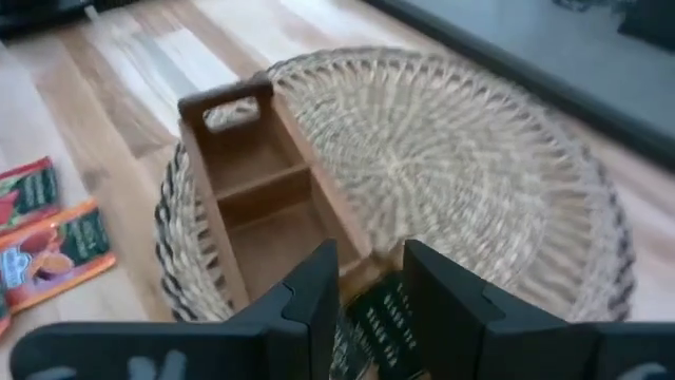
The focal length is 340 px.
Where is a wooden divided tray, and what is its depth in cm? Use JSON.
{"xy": [277, 209], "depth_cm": 24.5}
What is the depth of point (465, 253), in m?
0.243
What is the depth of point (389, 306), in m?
0.150
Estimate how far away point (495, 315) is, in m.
0.061
